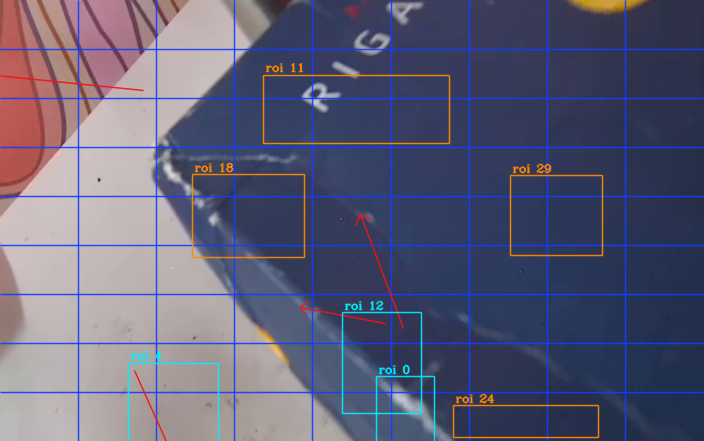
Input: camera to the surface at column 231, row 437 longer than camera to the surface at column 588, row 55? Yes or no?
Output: Yes
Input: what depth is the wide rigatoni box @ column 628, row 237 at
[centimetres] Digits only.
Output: 6.9
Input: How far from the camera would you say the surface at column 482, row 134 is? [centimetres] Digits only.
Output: 8.1
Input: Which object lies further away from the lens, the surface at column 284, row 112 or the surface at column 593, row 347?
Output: surface at column 284, row 112
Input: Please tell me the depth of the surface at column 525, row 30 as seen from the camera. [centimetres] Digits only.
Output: 8.9
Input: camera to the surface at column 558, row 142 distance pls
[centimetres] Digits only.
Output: 7.8
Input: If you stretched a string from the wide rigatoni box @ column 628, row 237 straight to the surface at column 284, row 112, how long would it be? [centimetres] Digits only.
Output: 4.8
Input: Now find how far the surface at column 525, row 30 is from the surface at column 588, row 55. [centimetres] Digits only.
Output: 0.9
